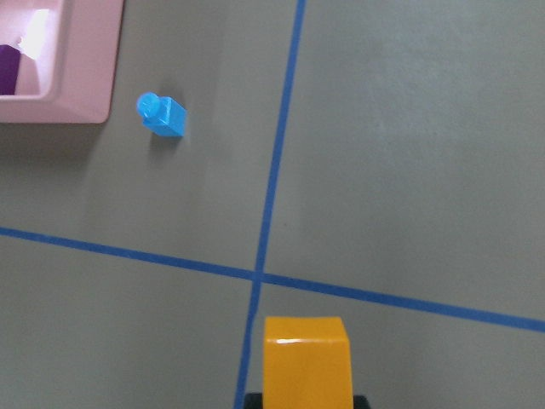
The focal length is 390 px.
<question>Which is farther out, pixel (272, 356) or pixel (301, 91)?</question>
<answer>pixel (301, 91)</answer>
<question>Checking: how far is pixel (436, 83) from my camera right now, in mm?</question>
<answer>395 millimetres</answer>
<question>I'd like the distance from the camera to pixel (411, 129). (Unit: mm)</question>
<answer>394 millimetres</answer>
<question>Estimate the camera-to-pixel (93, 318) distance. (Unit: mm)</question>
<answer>446 millimetres</answer>
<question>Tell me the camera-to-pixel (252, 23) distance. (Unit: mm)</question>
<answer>456 millimetres</answer>
